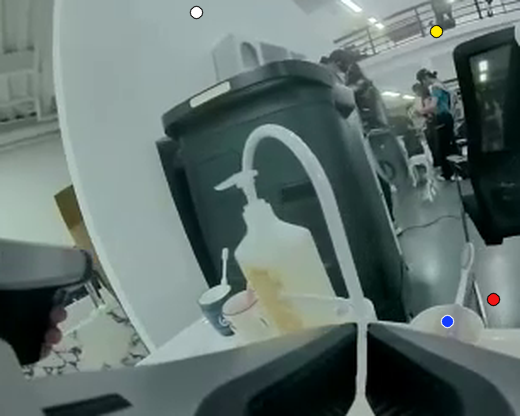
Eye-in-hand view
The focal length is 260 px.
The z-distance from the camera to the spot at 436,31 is 3.69 meters.
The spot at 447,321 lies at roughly 0.21 meters from the camera.
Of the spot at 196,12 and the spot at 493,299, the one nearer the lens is the spot at 493,299.
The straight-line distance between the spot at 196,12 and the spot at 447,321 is 2.53 meters.
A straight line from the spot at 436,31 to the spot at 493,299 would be 5.55 meters long.
